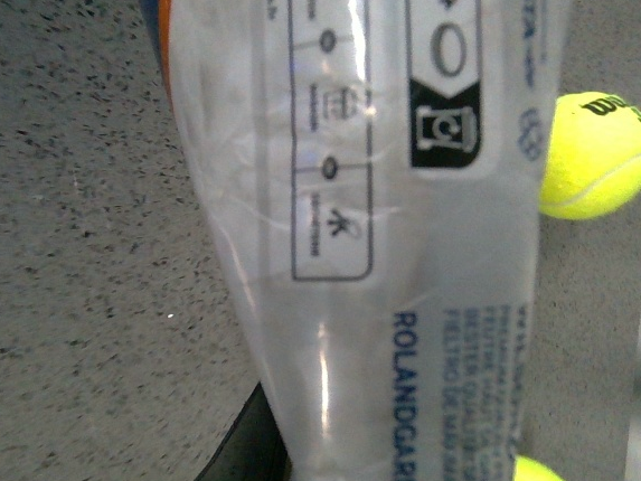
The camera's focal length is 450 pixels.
Tell me which way, left or right, the TCP should go for the tennis ball @ x=592, y=177. Use a full sentence. Compared with the jaws, the tennis ball @ x=592, y=177 is off to the right.
Given the gripper's current pointing direction, how far ahead of the fingertips is the tennis ball @ x=592, y=177? A rough figure will do. Use a full sentence. The forward offset of the tennis ball @ x=592, y=177 from the gripper's fingertips along the gripper's pointing direction is 14 centimetres.
